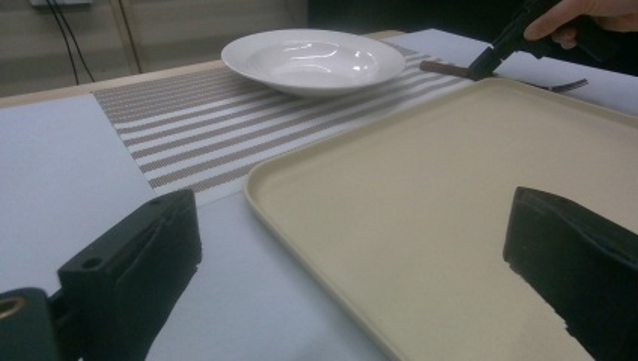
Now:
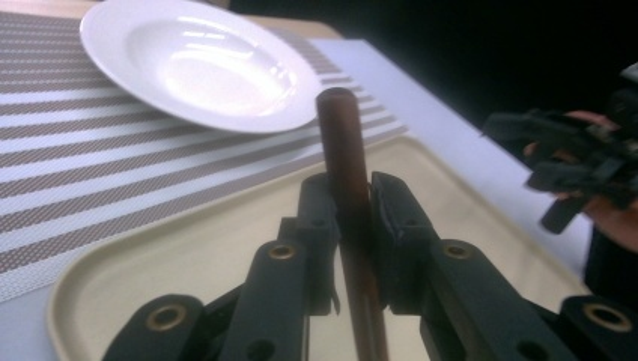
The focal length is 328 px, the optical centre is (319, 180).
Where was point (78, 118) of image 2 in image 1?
[233, 112]
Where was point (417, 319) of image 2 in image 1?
hidden
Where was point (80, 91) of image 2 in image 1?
[231, 98]
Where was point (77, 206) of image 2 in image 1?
[245, 154]
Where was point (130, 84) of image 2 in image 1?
[260, 78]
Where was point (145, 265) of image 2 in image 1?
[297, 176]
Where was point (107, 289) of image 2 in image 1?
[276, 189]
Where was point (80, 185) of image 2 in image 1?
[244, 143]
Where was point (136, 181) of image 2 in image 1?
[277, 137]
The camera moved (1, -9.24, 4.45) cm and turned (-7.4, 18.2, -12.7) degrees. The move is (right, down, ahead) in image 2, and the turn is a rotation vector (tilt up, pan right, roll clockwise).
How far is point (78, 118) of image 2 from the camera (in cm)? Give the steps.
Match in image 1: (233, 112)
Lens distortion: small
Corrected for the turn = (233, 112) rotated by (7.4, -18.2, 12.7) degrees = (128, 19)
Disparity in y = 19 − 118 = -99 px
Pixels from centre = 19 − 180 = -161 px
Depth = (focal length × move down − pixels from centre × move ahead) / disparity = (328 × (-9.24) − (-161) × 4.45) / (-99) = (-3030.72 − (-716.45)) / (-99) = -2314.27 / (-99) = 23.4 cm
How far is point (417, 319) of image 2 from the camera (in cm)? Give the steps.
Match in image 1: hidden, so can't triangulate
Estimated depth ≈ 23.4 cm
